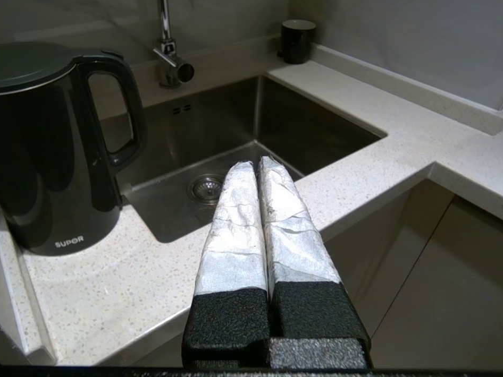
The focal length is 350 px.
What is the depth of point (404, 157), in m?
0.63
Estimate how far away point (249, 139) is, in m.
1.04
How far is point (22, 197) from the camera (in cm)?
38.8
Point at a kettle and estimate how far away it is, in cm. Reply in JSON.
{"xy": [10, 88], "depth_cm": 31.1}
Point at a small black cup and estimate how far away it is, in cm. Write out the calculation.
Pixel: (296, 28)
Endpoints: (281, 40), (310, 43)
Apparent size = sqrt((310 - 281)**2 + (43 - 40)**2) = 29 px
Physical size ~ 7.8 cm
Distance from the camera = focal length * physical size / apparent size = 350 * 7.8 / 29 = 94.1 cm
